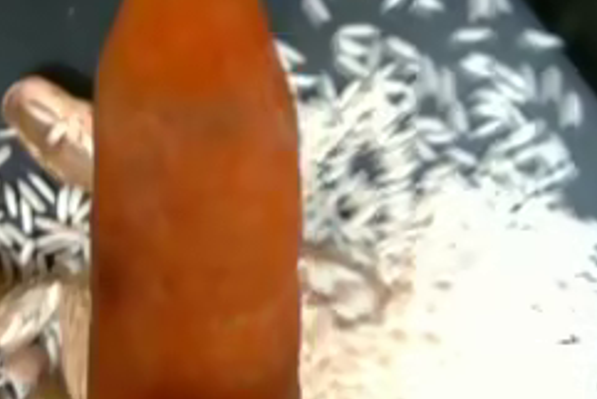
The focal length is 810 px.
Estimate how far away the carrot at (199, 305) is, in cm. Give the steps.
True span ~ 1.9 cm
Opposite edges: (92, 301), (298, 309)
Span in the image = sqrt((298 - 92)**2 + (309 - 301)**2) = 206 px
Distance = focal length * true span / span in the image = 810 * 1.9 / 206 = 7.5 cm
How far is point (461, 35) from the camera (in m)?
0.140
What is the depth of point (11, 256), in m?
0.153
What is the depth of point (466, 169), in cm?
14.6
